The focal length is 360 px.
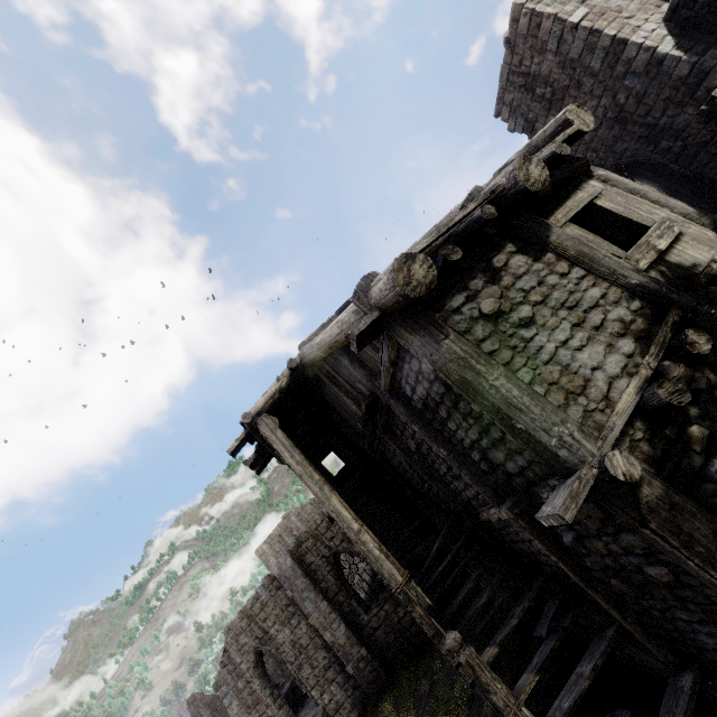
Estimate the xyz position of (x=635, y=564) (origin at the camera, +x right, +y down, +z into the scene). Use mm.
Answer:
(3178, 2356, 4109)

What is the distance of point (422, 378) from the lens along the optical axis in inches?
212

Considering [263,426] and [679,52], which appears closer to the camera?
[263,426]

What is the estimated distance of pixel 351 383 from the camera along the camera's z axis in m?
8.61

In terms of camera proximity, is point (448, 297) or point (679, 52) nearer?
point (448, 297)

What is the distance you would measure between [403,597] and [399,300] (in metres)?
6.35

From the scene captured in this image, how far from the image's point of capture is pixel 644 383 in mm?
3951

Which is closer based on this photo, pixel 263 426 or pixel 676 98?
pixel 263 426

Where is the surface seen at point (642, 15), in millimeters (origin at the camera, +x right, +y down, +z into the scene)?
(8949, -10820, 11297)

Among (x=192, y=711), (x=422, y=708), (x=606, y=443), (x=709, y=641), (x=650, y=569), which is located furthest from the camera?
(x=192, y=711)

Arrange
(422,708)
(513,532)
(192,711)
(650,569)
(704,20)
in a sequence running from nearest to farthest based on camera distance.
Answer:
1. (650,569)
2. (513,532)
3. (704,20)
4. (422,708)
5. (192,711)

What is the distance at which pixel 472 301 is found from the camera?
4.85 metres

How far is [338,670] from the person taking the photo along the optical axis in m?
17.3

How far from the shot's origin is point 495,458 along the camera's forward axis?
5180 millimetres

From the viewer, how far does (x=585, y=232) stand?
5.57 metres

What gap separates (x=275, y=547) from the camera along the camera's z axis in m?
40.2

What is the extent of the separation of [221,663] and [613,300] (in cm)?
2480

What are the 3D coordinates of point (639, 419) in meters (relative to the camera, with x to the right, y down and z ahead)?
(3.02, 0.66, 3.85)

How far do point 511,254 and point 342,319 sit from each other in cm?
282

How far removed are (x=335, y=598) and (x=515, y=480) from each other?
16.8 m

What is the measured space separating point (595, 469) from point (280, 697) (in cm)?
2288

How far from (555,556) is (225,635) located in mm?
21007

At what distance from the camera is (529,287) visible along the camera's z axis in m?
4.95
